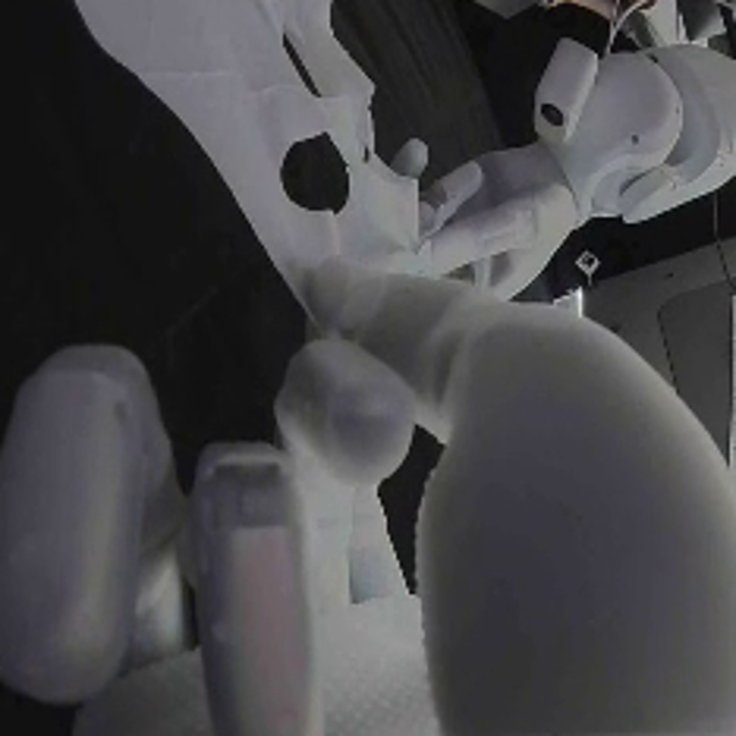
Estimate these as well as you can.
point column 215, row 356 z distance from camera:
27.5 in
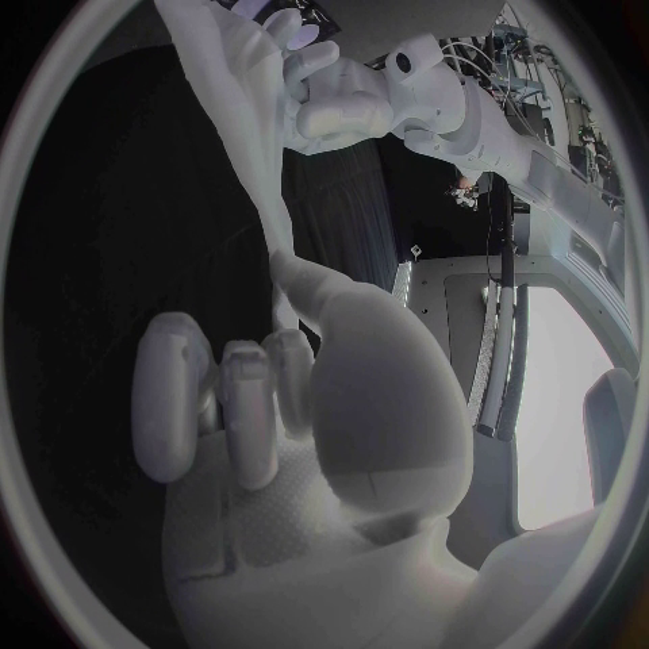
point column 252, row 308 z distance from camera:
24.3 in
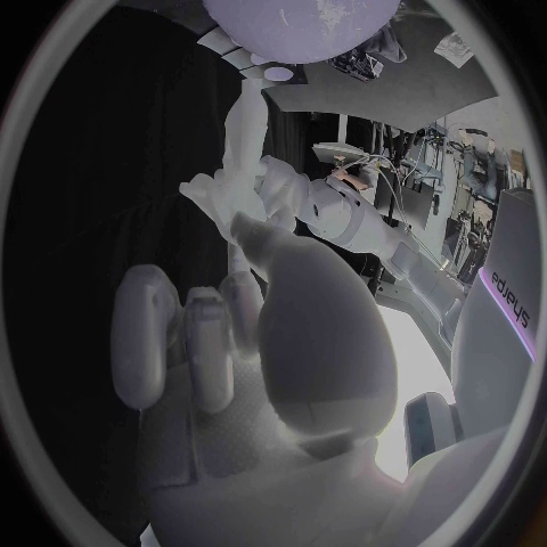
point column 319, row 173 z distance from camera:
90.8 in
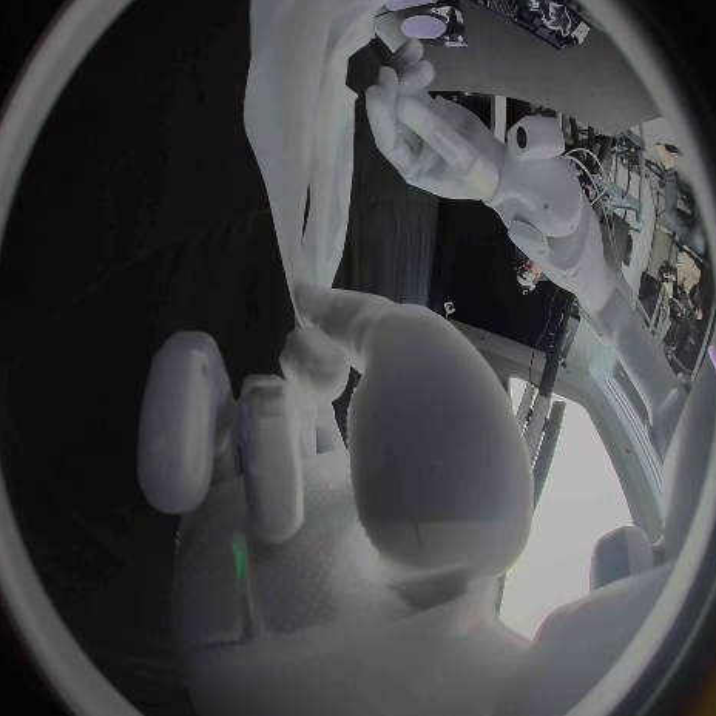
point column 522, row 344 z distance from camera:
94.9 in
